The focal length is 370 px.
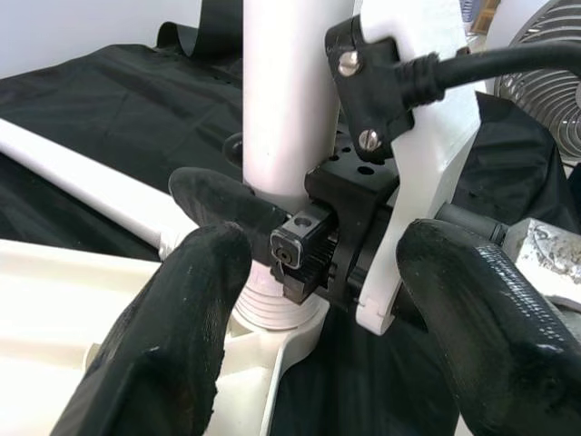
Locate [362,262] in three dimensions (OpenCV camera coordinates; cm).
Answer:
(2.6, 1.7, 13.8)

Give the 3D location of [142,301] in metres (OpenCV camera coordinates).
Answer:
(-0.027, 0.015, 0.064)

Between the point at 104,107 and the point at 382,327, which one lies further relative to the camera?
the point at 104,107

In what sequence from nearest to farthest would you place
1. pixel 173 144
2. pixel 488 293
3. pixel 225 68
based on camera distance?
pixel 488 293 < pixel 173 144 < pixel 225 68

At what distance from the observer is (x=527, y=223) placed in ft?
0.37

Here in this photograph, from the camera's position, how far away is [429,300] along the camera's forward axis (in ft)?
0.28

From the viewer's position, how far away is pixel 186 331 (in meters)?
0.06

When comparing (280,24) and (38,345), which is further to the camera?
(38,345)

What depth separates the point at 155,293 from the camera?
0.214 ft

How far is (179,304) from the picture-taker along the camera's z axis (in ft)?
0.21

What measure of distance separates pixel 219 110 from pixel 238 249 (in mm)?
389

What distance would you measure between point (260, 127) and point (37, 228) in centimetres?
24.0

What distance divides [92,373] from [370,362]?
0.19m

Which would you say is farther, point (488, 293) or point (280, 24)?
point (280, 24)

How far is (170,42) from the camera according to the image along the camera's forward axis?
1.978 feet

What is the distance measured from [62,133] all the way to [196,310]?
0.40 m

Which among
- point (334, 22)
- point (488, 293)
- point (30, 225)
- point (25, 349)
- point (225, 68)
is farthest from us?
point (225, 68)

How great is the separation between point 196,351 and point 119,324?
0.046 ft

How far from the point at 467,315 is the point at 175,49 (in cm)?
63.6

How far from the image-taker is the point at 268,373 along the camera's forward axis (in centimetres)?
20.3

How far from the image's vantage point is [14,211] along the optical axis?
29.7cm

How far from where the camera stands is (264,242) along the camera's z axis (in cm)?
14.8

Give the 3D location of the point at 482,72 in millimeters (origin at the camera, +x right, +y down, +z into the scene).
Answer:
(43, -33, 83)
